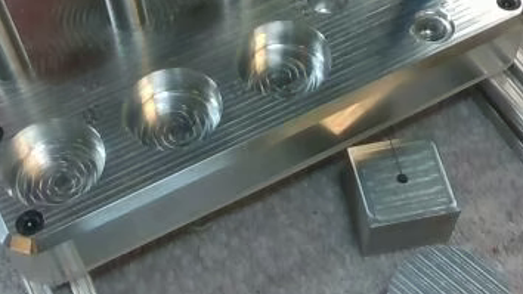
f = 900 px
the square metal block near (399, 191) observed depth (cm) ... 37.9
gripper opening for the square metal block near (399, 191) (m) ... 0.042
